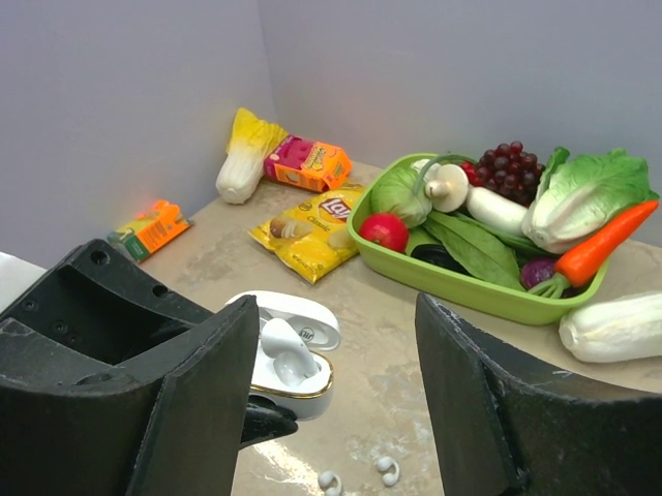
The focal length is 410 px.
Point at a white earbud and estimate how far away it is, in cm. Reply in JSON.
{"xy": [283, 345], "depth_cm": 16.0}
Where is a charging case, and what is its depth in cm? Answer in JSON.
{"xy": [311, 319], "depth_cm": 16.7}
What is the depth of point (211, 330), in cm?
10.4
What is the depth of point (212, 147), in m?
0.845
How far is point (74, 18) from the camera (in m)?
0.571
